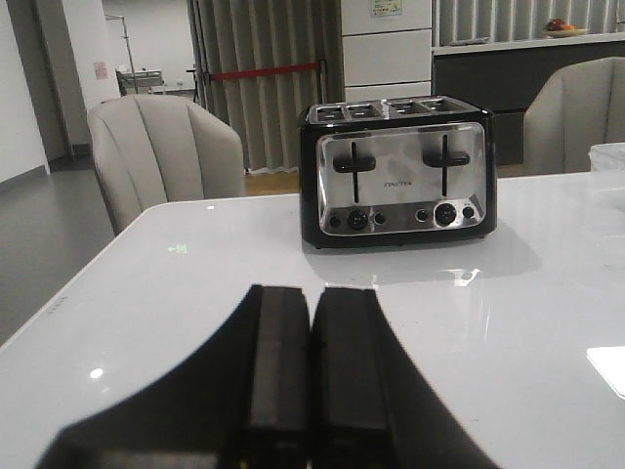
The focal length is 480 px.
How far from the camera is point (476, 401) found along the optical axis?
368 mm

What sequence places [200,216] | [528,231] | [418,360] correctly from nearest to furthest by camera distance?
[418,360] < [528,231] < [200,216]

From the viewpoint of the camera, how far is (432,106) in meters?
0.714

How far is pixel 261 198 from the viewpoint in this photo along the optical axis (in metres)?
0.918

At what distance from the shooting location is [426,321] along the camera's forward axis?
47.3 centimetres

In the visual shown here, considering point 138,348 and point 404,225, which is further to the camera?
point 404,225

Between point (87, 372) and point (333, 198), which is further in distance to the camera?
point (333, 198)

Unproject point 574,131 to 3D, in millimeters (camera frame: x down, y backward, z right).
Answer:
(-272, -1617, 875)

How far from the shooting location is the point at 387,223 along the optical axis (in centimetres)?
62.8

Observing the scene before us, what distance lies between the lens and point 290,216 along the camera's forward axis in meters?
0.808

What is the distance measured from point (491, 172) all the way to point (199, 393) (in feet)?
1.954

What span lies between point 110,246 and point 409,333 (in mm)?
500

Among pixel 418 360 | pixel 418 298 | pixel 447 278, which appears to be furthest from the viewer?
pixel 447 278

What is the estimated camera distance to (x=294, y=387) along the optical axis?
0.083 metres

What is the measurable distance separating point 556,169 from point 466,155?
4.008ft

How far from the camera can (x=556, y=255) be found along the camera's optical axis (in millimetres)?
594

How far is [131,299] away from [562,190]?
70.7 centimetres

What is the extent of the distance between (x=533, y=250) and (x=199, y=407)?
620 mm

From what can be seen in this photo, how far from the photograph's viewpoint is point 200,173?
1.611 metres

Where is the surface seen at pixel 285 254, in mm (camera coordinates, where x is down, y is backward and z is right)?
(58, -662, -38)

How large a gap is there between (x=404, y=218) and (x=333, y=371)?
0.556 meters

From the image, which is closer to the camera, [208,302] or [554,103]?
[208,302]

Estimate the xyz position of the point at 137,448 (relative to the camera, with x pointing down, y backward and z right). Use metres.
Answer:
(0.029, -0.060, -0.022)
